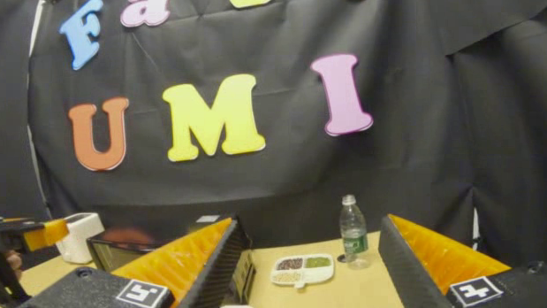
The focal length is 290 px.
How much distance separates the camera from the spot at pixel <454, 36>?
Roughly 75.9 centimetres.
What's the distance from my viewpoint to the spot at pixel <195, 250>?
Roughly 12.1 centimetres.
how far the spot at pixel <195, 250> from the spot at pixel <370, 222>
Roughly 94.9 centimetres.
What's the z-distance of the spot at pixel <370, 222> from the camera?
Roughly 96.0 centimetres.
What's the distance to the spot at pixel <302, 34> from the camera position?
Roughly 93.9 centimetres.
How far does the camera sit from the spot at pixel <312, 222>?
Roughly 97.7 centimetres.
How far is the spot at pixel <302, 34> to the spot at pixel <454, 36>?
Roughly 55.6 centimetres.
